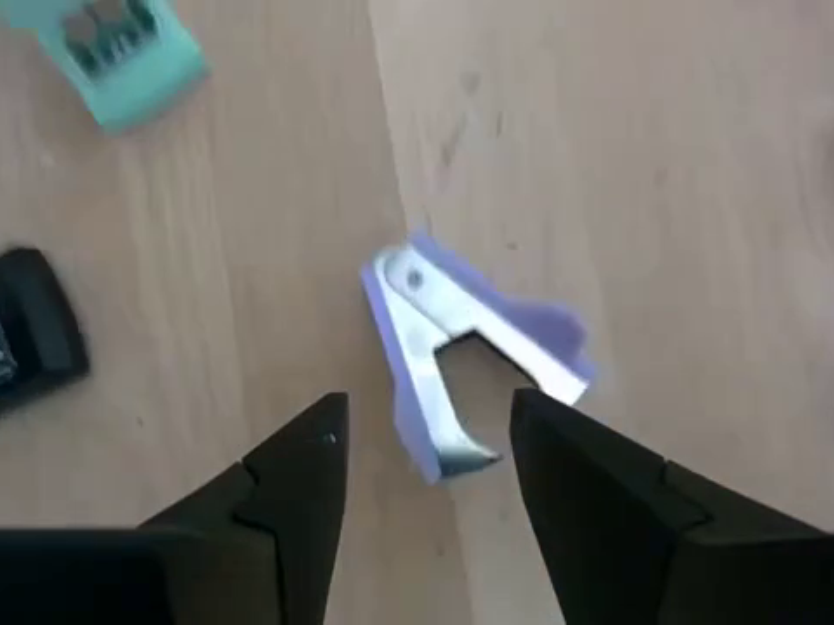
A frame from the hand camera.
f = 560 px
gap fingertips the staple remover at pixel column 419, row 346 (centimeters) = 2.1
